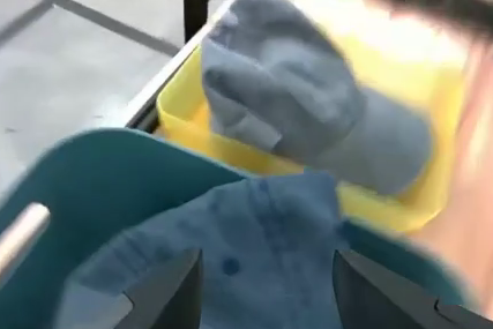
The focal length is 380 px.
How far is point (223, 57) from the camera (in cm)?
30.0
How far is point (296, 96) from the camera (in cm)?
30.8
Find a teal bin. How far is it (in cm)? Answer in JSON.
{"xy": [114, 176], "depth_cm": 25.4}
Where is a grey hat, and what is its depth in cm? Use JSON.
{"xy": [291, 105], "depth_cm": 30.7}
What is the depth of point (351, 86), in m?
0.346
